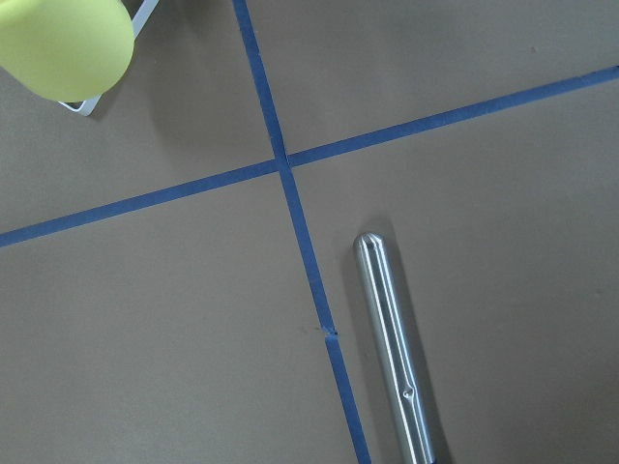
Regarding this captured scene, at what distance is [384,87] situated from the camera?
342mm

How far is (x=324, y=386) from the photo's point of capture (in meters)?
0.349

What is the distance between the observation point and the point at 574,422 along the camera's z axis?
1.138 ft

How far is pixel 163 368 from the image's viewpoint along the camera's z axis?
0.350 m

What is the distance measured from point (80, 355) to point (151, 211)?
0.413 feet

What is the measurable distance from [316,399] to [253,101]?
235mm

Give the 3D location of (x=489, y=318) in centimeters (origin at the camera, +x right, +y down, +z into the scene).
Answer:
(13.8, 6.4, 34.6)

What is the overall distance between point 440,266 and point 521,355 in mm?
93

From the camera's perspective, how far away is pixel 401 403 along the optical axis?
334 mm

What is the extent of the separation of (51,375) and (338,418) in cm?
22.7

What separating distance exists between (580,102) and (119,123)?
35.2 centimetres

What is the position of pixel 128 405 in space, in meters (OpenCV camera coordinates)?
(-0.142, 0.134, 0.351)

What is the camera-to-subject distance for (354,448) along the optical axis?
0.350m

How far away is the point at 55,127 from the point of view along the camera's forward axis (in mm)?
346

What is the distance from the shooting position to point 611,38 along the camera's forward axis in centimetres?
33.9

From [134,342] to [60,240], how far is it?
3.87 inches

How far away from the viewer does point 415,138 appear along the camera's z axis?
34.3cm

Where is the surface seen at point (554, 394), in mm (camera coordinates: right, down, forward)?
(189, 124, 346)
